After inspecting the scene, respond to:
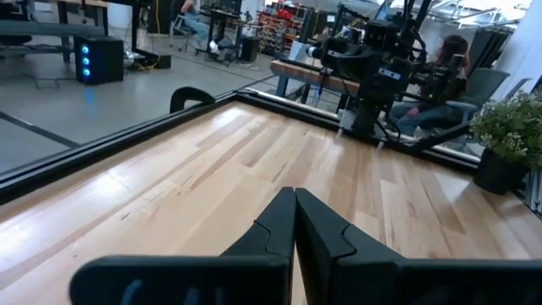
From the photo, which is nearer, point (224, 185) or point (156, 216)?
point (156, 216)

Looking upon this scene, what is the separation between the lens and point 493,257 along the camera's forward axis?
1.266 feet

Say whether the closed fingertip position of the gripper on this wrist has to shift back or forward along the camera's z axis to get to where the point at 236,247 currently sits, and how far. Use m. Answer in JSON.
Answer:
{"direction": "back", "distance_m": 0.048}

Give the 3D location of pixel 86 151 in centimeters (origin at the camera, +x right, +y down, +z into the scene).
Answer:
(-25.6, -0.5, 37.4)

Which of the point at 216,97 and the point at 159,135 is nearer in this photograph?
the point at 159,135

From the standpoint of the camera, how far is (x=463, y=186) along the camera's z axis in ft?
1.96

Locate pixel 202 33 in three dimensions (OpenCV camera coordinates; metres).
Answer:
(-1.207, -2.086, 4.692)

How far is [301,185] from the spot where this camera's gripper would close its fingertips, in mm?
346

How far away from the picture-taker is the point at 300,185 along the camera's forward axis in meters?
0.45

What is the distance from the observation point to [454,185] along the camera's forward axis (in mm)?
590

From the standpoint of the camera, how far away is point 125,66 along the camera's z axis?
3883 mm

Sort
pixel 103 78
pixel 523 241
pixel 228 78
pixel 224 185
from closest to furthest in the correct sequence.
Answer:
pixel 224 185, pixel 523 241, pixel 103 78, pixel 228 78

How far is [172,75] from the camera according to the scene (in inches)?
161.28

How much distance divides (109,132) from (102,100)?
2.540 ft

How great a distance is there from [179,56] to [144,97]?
2444 millimetres

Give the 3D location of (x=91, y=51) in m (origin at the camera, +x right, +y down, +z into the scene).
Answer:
(-1.988, -1.131, 2.965)

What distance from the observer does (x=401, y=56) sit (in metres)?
0.57

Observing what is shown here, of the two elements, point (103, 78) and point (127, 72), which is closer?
point (103, 78)

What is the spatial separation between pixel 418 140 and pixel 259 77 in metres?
4.17

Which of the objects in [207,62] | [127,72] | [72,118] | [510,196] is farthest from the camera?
[207,62]

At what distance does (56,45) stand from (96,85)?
97.1cm

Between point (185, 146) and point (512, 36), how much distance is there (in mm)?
5041

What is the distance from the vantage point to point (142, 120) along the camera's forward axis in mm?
2556

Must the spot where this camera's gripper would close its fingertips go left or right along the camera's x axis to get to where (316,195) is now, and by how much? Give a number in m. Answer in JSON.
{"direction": "right", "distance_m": 0.058}

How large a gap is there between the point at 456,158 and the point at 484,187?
108 millimetres

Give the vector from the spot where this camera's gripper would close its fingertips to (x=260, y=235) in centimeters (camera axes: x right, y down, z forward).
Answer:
(-1.3, 0.0, -4.4)

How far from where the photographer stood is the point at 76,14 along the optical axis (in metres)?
3.33
